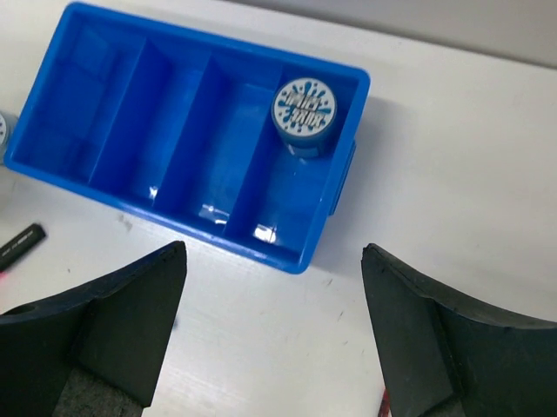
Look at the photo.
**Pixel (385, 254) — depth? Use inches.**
5.0 inches.

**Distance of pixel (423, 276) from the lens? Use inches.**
4.1 inches.

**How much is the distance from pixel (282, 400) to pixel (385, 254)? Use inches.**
12.2 inches.

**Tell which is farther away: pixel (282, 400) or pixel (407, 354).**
Pixel (282, 400).

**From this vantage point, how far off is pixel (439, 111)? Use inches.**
15.0 inches.

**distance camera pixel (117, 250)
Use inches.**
16.5 inches.

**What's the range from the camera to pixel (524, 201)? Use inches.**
14.0 inches.

